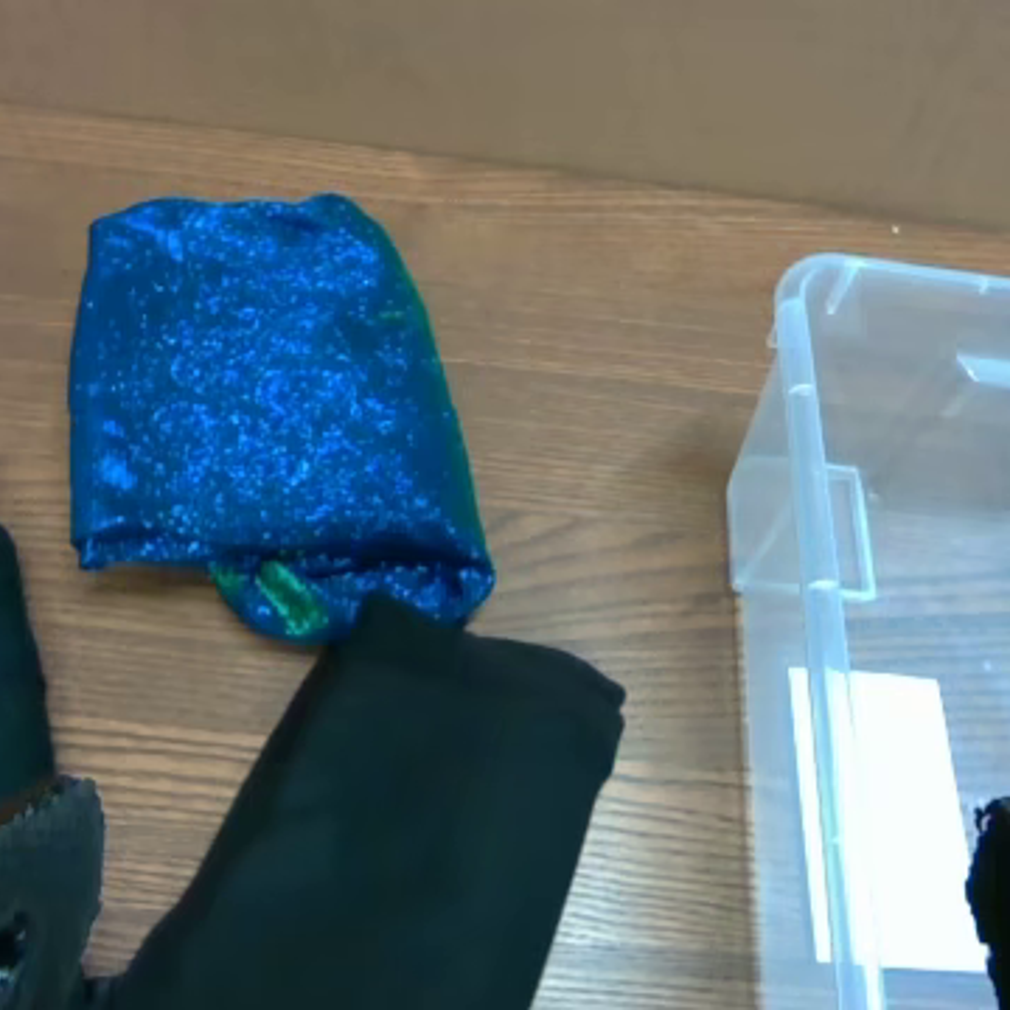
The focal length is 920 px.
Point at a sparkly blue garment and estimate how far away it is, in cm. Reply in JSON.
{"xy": [265, 433], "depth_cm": 38.9}
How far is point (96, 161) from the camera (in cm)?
54.3
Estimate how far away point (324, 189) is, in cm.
55.2
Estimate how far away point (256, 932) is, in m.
0.300
